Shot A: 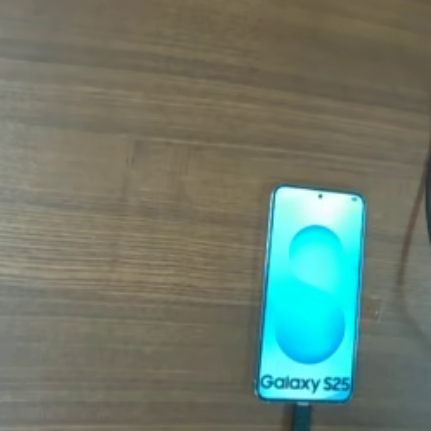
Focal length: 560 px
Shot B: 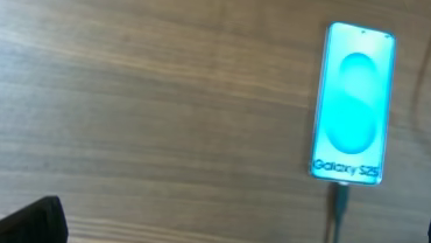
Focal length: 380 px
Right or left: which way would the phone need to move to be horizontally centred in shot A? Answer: Left.
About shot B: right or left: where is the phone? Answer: Right.
